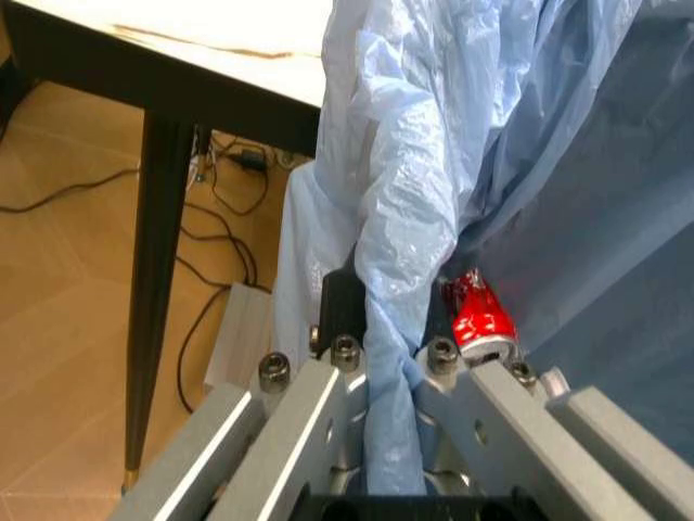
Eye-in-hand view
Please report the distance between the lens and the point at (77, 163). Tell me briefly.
Maybe 108.0 cm.
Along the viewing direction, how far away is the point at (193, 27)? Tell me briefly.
About 24.9 cm.
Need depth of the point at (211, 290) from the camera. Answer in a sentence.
Its depth is about 103.5 cm.
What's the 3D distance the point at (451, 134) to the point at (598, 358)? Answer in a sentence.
I get 15.7 cm.
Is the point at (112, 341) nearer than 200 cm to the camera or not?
Yes.
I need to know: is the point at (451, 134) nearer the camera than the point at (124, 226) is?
Yes.
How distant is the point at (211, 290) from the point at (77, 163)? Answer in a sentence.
It comes to 53.1 cm.
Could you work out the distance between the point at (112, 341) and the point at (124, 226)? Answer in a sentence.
I'd say 29.0 cm.
